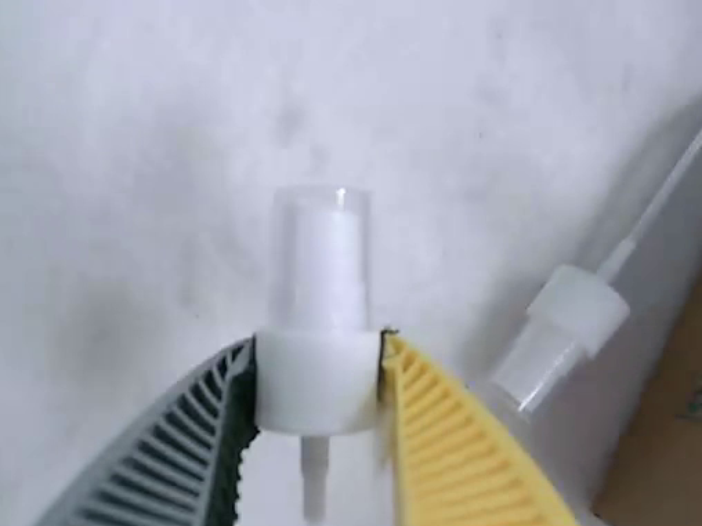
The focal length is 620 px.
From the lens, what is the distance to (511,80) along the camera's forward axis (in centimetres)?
19.9

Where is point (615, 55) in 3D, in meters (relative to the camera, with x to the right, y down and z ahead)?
(0.085, -0.067, 0.204)

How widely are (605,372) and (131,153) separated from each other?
0.15 meters

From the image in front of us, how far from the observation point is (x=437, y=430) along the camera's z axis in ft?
0.33

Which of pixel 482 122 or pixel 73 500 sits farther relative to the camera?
pixel 482 122

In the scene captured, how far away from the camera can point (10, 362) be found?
0.574 feet

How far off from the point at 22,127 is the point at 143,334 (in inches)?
2.83

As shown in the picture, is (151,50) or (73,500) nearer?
(73,500)

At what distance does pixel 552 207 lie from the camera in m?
0.19

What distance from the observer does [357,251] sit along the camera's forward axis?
11.9 centimetres

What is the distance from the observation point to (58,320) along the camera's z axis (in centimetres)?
17.8

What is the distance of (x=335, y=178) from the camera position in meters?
0.19

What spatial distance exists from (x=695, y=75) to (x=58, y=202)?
20.3 cm

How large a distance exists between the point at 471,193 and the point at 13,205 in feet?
0.45

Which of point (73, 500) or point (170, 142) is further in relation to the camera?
point (170, 142)

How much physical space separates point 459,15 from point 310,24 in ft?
0.16

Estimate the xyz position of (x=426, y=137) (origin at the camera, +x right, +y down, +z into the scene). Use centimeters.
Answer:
(2.3, -3.9, 19.3)

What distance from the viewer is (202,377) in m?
0.11

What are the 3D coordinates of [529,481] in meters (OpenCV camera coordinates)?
(0.026, 0.031, 0.090)

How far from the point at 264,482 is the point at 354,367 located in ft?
0.26

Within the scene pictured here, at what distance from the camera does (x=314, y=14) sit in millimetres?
196
